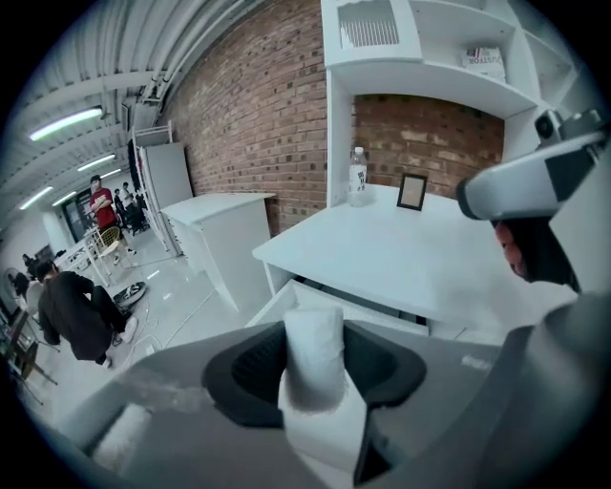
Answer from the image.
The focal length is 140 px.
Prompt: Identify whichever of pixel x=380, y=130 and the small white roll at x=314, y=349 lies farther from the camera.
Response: pixel x=380, y=130

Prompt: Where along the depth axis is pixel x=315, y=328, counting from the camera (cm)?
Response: 9.5

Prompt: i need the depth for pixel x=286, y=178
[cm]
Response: 86.7

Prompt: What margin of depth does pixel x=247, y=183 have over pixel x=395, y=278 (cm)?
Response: 85.5

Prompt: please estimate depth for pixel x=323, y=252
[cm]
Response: 26.7

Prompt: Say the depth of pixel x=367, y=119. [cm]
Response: 50.4

